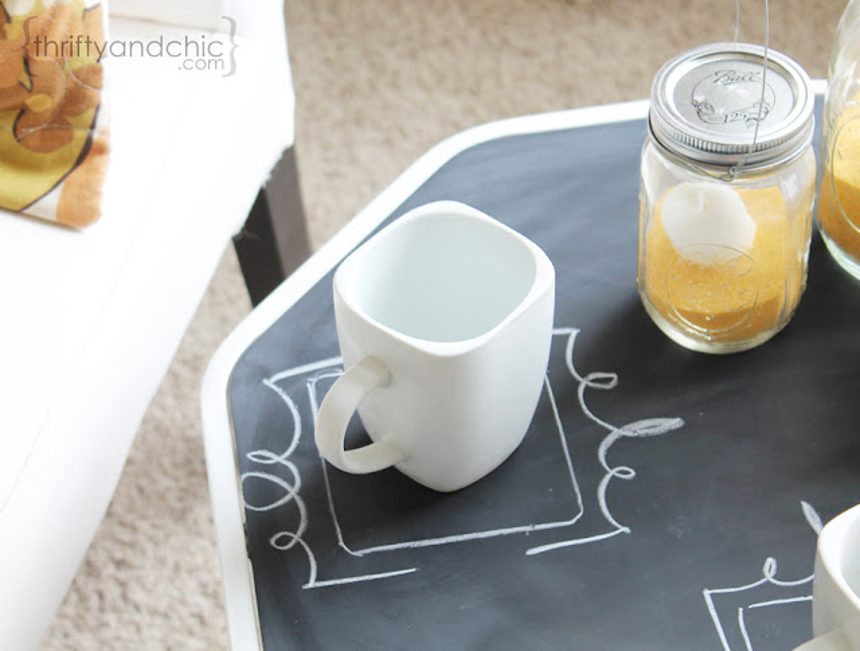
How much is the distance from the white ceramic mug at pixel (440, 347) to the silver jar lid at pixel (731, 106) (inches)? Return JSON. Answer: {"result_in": 6.4}
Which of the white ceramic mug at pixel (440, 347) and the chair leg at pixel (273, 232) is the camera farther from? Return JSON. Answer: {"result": "chair leg"}
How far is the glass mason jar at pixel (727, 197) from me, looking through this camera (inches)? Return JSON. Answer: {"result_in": 27.0}
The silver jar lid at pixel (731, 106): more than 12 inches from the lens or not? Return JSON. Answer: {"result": true}
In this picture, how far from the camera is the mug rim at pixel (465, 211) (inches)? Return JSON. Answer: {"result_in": 27.0}
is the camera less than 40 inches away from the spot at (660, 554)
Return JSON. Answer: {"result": true}
